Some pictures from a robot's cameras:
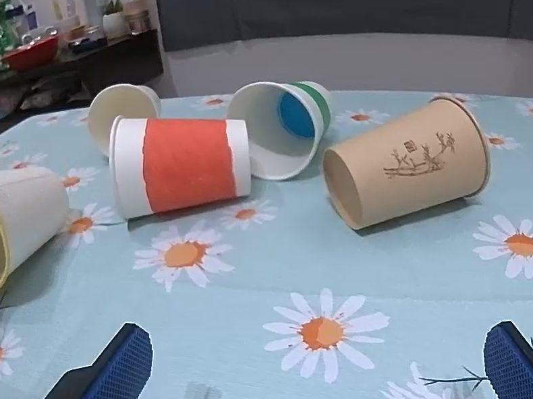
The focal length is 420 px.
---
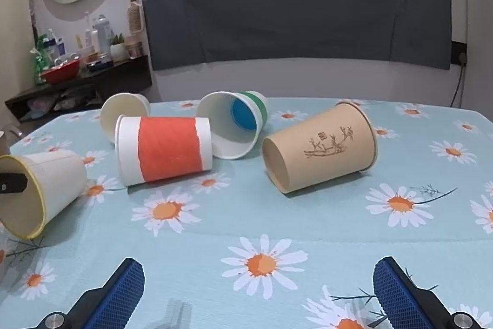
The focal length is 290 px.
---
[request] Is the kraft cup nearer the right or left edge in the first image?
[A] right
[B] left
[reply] [A]
